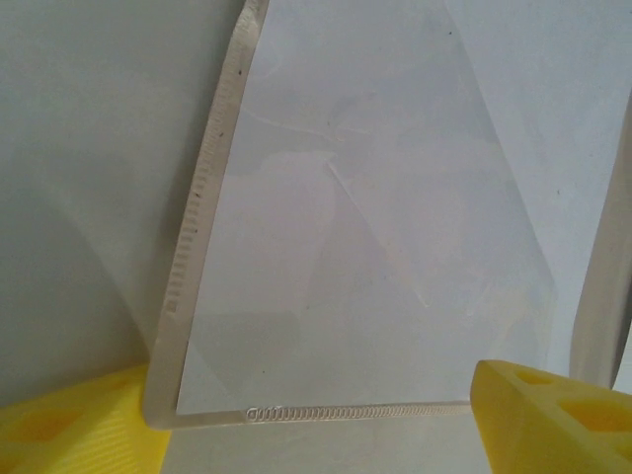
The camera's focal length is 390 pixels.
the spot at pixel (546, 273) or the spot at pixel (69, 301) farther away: the spot at pixel (546, 273)
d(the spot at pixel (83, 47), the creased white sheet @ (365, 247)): 0.089 m
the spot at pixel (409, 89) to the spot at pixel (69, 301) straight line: 0.114 m
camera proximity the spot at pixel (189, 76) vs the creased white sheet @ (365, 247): the spot at pixel (189, 76)
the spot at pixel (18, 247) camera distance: 0.076 m
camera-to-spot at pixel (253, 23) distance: 0.098 m
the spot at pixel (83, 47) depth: 0.079 m
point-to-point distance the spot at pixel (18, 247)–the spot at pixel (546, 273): 0.203 m
